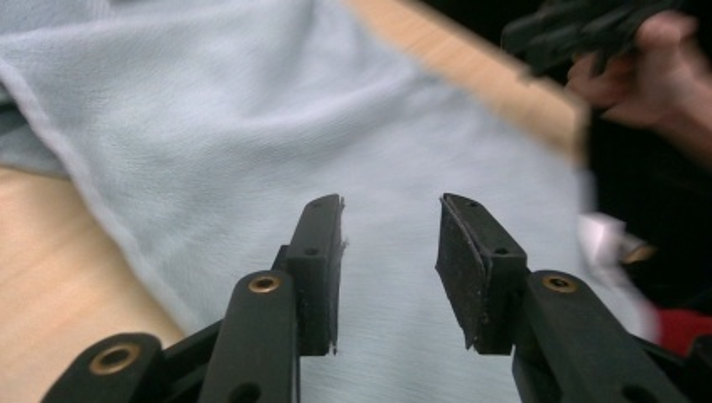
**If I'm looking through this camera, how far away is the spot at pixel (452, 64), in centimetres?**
Looks like 42.0cm.

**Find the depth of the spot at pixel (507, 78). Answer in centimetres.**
That's 46.0cm.

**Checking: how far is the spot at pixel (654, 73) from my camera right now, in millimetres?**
Approximately 299mm.

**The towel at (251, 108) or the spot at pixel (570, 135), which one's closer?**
I'd say the towel at (251, 108).

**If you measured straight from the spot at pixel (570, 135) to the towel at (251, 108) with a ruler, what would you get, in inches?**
About 14.3in apart.

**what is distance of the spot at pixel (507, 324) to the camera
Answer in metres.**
It's 0.076m away.

